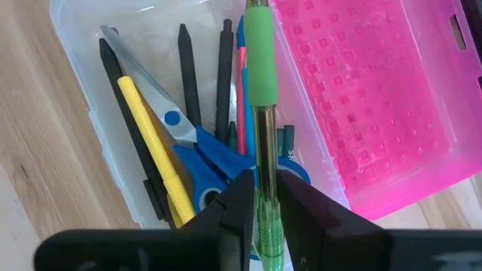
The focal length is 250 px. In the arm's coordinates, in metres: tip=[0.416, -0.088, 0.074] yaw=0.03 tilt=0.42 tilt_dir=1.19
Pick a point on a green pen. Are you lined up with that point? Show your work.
Green pen: at (258, 15)
Where the gripper would land: (264, 178)
Offset right in the picture: about -0.008 m
Offset up in the picture: about 0.062 m
Picture right, in the arm's axes = (cos(yaw), sin(yaw)) = (cos(0.03), sin(0.03)) = (1.000, 0.030)
Picture up, in the arm's axes = (-sin(yaw), cos(yaw)) = (-0.030, 1.000)
Move = offset right * picture right + offset up * picture up = -0.008 * (1.000, 0.030) + 0.062 * (-0.030, 1.000) = (-0.010, 0.062) m
Target = tip + move = (0.416, -0.088) + (-0.010, 0.062) = (0.406, -0.026) m
Length of the move = sqrt((-0.010)^2 + 0.062^2) = 0.063 m
Lined up (within 0.02 m)? 0.063 >= 0.02, so no
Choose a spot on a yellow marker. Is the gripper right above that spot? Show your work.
Yellow marker: at (173, 184)
Where the gripper would land: (264, 178)
Offset right in the picture: about -0.045 m
Offset up in the picture: about -0.012 m
Picture right, in the arm's axes = (cos(yaw), sin(yaw)) = (cos(0.03), sin(0.03)) = (1.000, 0.030)
Picture up, in the arm's axes = (-sin(yaw), cos(yaw)) = (-0.030, 1.000)
Move = offset right * picture right + offset up * picture up = -0.045 * (1.000, 0.030) + (-0.012) * (-0.030, 1.000) = (-0.045, -0.013) m
Target = tip + move = (0.416, -0.088) + (-0.045, -0.013) = (0.371, -0.101) m
Length of the move = sqrt((-0.045)^2 + (-0.013)^2) = 0.047 m
Lined up (within 0.02 m)? 0.047 >= 0.02, so no
